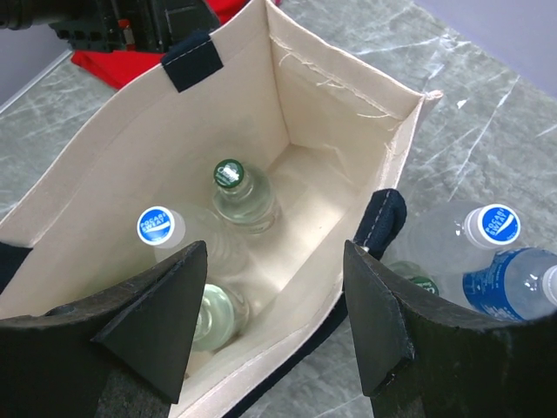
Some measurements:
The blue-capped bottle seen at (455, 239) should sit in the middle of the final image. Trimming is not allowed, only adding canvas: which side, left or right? right
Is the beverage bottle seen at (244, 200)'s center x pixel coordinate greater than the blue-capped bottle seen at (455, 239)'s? no
